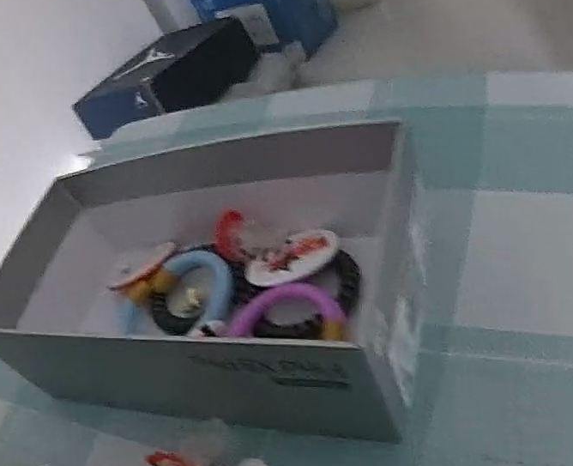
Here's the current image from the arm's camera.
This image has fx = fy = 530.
[request] Which is closer to where the photo was taken from, point column 374, row 44 or point column 247, row 64?
[reply] point column 247, row 64
[request] Which has the lower depth value, point column 327, row 298 or point column 33, row 251?
[reply] point column 327, row 298
[request] Range to point column 551, row 388 (millimetres)? Leave out the unit.
[reply] 159
[request] i need the depth for point column 138, row 100
Use millimetres. Leave out the unit.
[reply] 996
[request] How far is point column 398, row 446 from where the picture was taken (millimetres)? Leave out the unit.
[reply] 165
[request] Estimate, in the real 3D scene, the distance from point column 374, row 44 to point column 33, row 251. Use millimetres. Leave out the unit.
[reply] 1271
[request] I'd like to know the distance between point column 398, row 446 and point column 138, row 100. Use millimetres. Leave out the unit.
[reply] 954
[request] Quick check: how far is point column 551, row 388 from point column 327, row 298 (millimetres)? Leave out the unit.
[reply] 88
